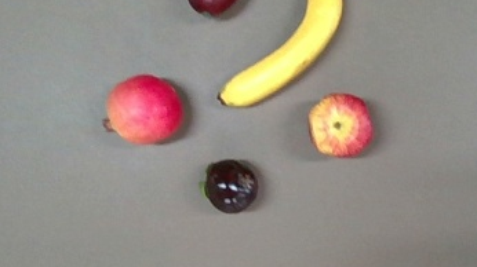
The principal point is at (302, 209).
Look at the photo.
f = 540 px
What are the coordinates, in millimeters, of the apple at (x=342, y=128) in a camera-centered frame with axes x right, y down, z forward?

[42, -85, 558]

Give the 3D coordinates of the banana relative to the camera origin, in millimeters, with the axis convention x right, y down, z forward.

[-49, -137, 578]

